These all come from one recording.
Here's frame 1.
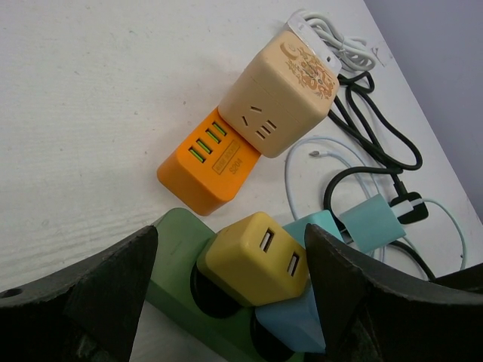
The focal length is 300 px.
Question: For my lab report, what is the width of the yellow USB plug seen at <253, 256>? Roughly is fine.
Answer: about 49mm

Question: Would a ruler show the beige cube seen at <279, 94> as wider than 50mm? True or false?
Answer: true

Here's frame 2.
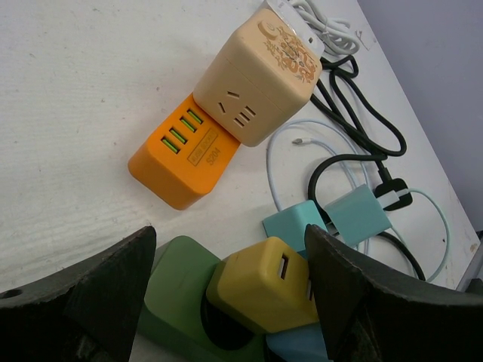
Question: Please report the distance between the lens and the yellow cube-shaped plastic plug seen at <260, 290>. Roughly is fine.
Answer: about 121mm

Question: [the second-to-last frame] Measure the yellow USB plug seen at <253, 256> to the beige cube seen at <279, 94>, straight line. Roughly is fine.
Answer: about 101mm

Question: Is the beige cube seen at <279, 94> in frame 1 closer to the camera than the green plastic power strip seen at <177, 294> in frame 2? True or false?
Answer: false

